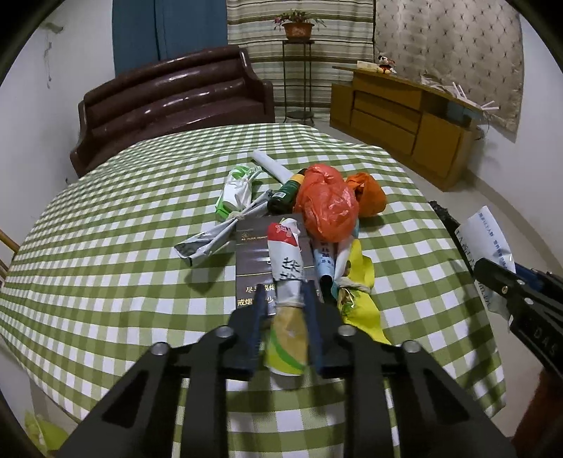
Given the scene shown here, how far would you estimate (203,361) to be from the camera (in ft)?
0.197

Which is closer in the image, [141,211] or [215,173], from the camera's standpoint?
[141,211]

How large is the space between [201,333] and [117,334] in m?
0.079

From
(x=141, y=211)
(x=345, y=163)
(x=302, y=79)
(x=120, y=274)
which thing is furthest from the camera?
(x=302, y=79)

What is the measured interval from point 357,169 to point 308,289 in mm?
203

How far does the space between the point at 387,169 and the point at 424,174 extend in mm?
1371

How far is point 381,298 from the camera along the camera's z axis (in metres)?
0.141

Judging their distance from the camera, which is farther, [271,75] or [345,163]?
[271,75]

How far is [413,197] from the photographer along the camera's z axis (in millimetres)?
217

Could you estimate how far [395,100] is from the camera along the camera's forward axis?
115.1 centimetres

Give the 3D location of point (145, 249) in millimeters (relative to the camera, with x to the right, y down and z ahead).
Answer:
(-139, 12, 184)

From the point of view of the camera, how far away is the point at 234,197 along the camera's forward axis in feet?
0.636

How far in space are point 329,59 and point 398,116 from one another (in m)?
1.023

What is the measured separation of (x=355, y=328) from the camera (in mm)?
78

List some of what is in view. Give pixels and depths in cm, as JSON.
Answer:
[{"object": "dark bottle", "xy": [285, 194], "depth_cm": 19.3}, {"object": "green checked tablecloth", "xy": [105, 246], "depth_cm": 18.8}, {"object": "yellow wrapper", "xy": [358, 292], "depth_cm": 11.9}, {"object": "brown leather sofa", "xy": [169, 102], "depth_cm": 148.6}, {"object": "dark cigarette carton", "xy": [256, 254], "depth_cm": 14.8}]

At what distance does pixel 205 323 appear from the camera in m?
0.134

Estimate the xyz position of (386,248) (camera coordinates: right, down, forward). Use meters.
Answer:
(0.088, 0.010, 0.172)

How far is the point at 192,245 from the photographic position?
0.148 metres
